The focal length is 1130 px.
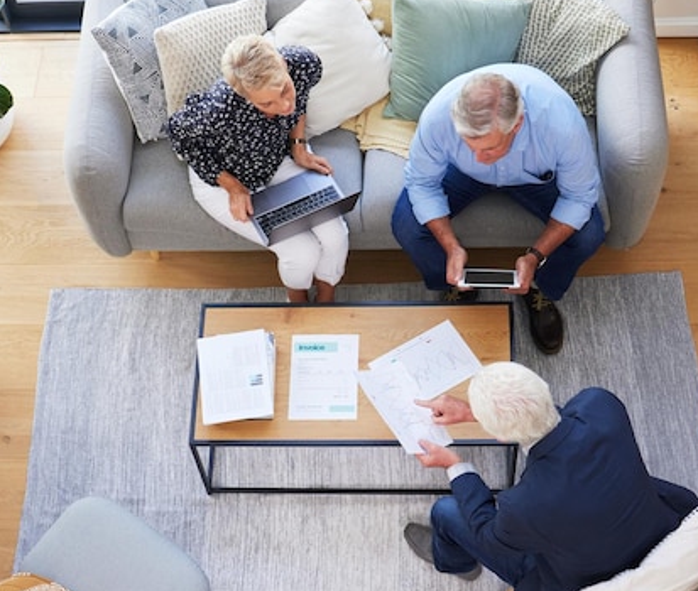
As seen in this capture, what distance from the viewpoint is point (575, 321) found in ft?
11.4

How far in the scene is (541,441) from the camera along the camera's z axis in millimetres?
2422

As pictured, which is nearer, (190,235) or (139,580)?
(139,580)

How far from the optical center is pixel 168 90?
131 inches

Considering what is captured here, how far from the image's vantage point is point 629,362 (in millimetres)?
3391

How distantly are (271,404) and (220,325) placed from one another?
12.6 inches

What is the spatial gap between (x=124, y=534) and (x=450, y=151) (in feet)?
4.34

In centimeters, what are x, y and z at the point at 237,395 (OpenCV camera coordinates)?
(-29, 26, 294)

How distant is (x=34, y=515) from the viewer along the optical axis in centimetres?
326

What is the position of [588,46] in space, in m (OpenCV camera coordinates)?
(0.70, -0.73, 3.31)

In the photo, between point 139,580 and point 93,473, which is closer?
point 139,580

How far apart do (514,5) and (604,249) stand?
828 mm

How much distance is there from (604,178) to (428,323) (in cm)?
68

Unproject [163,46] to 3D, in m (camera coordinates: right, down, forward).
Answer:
(-0.54, -0.72, 3.26)

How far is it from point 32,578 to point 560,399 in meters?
1.60

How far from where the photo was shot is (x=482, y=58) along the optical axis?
3.33 metres

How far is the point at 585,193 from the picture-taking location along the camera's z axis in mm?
3076

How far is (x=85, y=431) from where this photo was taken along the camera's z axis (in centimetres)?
339

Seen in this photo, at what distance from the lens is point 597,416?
241 centimetres

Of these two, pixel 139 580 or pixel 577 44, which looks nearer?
pixel 139 580

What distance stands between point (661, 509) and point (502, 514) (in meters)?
0.35
